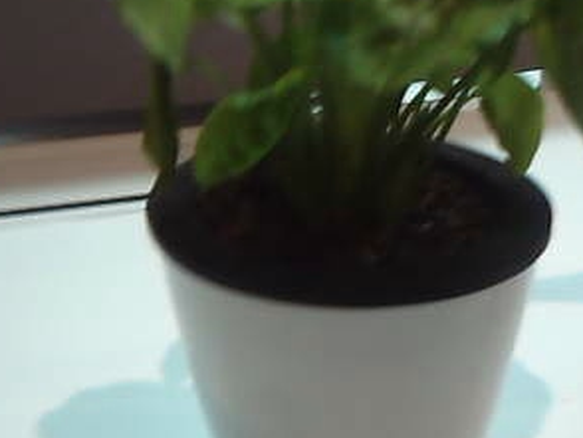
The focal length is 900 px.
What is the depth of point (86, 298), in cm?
49.3
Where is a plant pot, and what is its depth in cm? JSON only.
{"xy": [348, 379], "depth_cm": 26.1}
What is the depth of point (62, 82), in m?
0.664
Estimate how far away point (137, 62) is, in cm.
67.6
